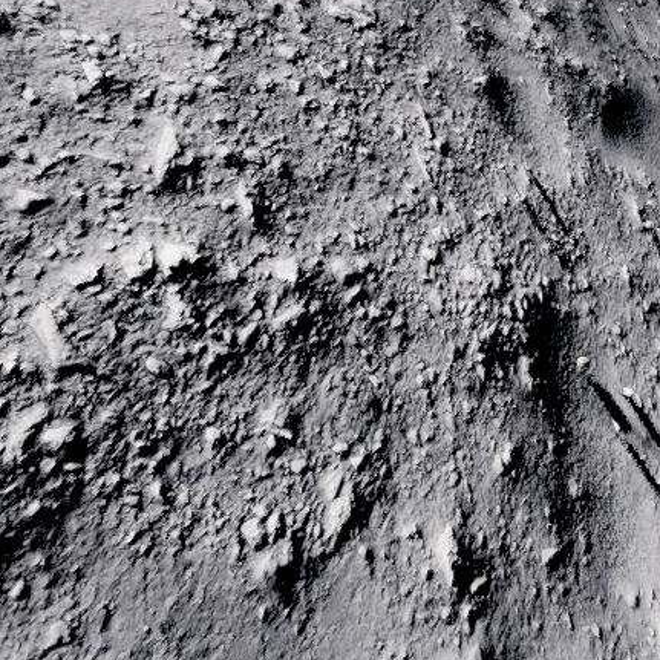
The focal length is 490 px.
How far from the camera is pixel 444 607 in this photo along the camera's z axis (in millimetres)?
1249

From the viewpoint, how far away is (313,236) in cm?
146

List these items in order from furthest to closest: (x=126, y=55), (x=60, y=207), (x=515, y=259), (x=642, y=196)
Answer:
(x=642, y=196) → (x=515, y=259) → (x=126, y=55) → (x=60, y=207)

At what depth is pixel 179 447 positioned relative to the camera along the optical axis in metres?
1.08

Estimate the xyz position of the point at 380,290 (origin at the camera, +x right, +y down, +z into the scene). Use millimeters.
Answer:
(161, -125, 1519)

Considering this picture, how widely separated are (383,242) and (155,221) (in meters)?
0.71

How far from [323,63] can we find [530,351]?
1302mm

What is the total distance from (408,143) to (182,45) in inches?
33.1

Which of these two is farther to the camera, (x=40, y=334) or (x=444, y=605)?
(x=444, y=605)

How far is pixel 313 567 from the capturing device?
1127 mm

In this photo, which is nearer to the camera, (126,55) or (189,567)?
(189,567)

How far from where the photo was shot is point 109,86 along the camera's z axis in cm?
131

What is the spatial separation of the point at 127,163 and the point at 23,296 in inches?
16.9

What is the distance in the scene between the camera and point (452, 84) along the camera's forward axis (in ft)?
7.16

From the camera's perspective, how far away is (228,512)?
1.08 meters

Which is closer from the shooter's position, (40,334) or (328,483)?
(40,334)

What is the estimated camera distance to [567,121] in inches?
105

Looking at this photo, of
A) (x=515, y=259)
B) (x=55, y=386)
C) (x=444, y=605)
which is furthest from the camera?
(x=515, y=259)

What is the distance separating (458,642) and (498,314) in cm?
104

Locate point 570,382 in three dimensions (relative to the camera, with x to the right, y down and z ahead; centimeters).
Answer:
(92, 20, 183)

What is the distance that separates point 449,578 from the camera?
1284mm

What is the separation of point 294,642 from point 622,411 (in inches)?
61.8

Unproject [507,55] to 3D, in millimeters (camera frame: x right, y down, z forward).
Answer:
(966, -1485, 2585)
